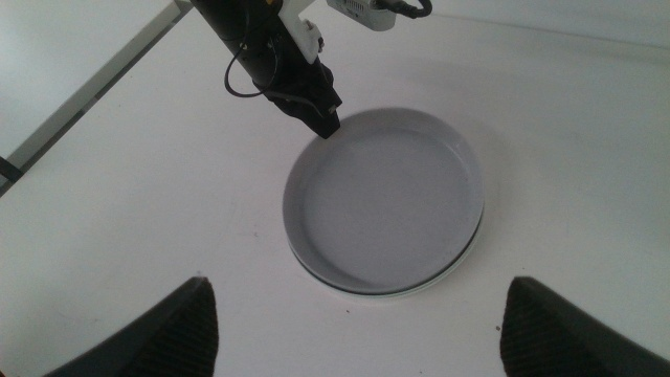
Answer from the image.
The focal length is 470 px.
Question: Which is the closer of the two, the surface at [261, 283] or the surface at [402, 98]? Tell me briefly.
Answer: Closer: the surface at [261, 283]

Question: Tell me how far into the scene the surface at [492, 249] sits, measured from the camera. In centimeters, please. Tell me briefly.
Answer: The depth is 40.8 cm.

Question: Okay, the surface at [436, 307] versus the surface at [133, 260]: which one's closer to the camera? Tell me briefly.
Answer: The surface at [436, 307] is closer to the camera.

